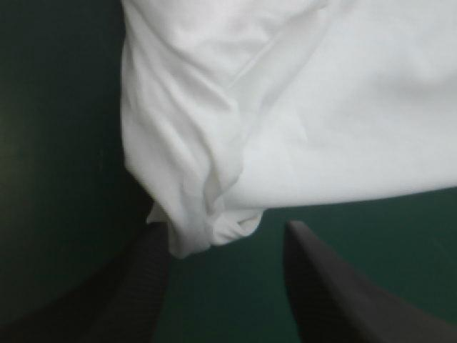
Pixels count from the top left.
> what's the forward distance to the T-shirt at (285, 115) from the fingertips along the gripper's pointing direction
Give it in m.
About 0.050 meters
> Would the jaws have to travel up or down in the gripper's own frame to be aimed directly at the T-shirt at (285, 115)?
Up
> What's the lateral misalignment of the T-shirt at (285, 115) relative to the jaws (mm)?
Right 25 millimeters
